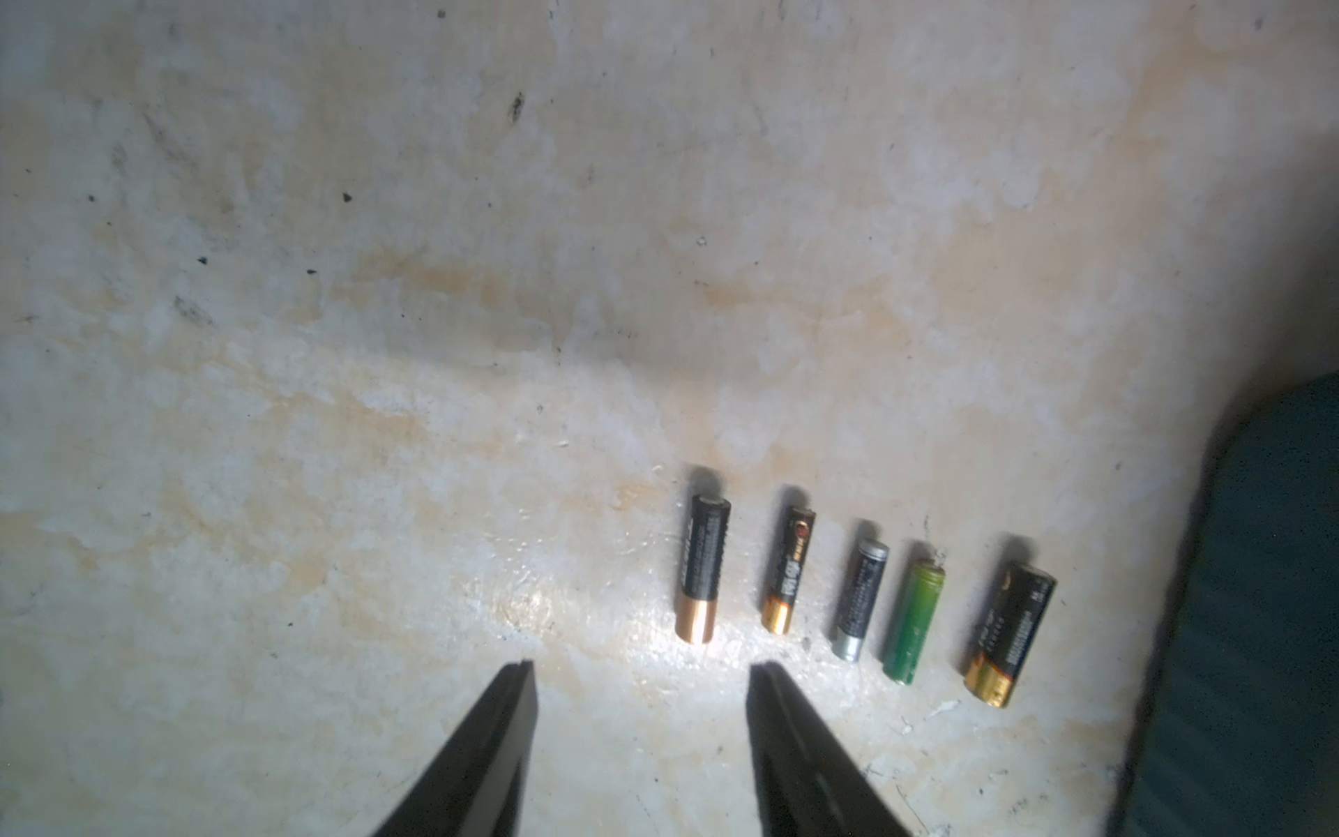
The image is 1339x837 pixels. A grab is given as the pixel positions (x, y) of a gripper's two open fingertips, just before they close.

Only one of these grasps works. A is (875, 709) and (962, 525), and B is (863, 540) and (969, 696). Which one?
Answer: A

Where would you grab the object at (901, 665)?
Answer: [[877, 709], [943, 519]]

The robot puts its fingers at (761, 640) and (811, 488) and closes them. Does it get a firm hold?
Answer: Yes

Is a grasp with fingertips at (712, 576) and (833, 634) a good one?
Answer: No

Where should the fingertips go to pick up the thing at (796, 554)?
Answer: [[744, 557], [826, 573]]

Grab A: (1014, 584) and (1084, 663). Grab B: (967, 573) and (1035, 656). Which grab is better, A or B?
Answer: B

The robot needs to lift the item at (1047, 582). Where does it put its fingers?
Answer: [[955, 617], [1040, 637]]

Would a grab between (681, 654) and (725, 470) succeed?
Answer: Yes

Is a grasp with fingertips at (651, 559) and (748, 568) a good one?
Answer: Yes

